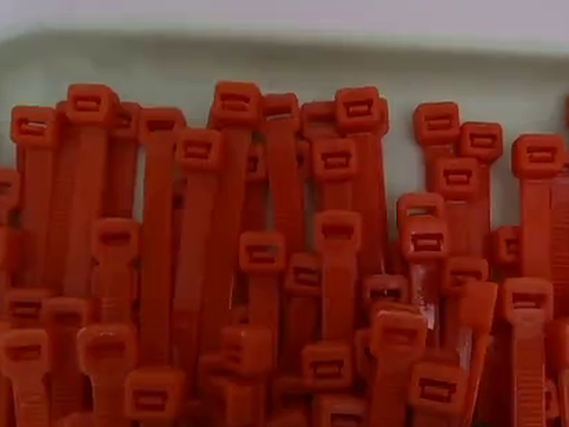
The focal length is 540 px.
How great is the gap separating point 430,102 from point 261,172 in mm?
39

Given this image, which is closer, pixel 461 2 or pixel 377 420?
pixel 377 420

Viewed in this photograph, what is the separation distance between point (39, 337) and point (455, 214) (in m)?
0.083

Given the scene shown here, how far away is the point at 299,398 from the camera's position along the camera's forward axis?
9.9 cm

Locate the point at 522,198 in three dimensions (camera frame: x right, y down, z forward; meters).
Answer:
(0.048, -0.003, 0.105)

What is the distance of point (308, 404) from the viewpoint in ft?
0.322

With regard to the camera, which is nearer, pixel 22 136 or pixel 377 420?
pixel 377 420

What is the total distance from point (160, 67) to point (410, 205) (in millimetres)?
62

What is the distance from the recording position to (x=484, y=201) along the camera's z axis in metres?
0.111

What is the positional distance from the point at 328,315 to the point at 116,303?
0.041 meters

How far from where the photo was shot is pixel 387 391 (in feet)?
0.299

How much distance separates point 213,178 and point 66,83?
4.2 centimetres

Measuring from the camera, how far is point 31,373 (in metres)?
0.099

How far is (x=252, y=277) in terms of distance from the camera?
106 mm

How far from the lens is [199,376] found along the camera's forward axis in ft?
0.335

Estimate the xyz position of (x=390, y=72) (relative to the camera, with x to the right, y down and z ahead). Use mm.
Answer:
(23, -31, 119)

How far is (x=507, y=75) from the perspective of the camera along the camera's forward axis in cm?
11.6

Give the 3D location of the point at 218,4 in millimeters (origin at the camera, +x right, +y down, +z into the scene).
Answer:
(-15, -48, 130)

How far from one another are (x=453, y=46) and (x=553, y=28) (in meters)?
0.030

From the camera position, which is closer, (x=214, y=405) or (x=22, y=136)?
(x=214, y=405)

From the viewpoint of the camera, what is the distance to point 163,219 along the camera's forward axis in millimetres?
113
